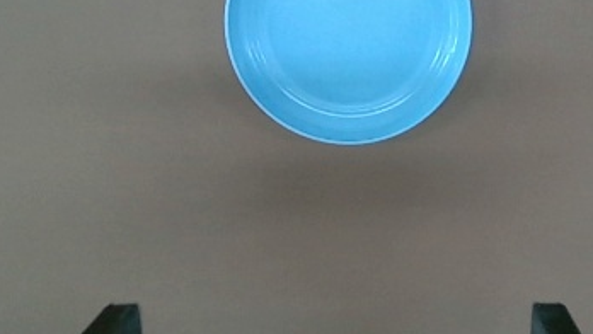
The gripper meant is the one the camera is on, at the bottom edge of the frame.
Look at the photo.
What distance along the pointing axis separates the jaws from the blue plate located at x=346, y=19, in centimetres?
38.9cm
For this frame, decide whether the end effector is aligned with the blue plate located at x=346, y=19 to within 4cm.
No
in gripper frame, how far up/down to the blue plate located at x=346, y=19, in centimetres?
Up: 6.9cm
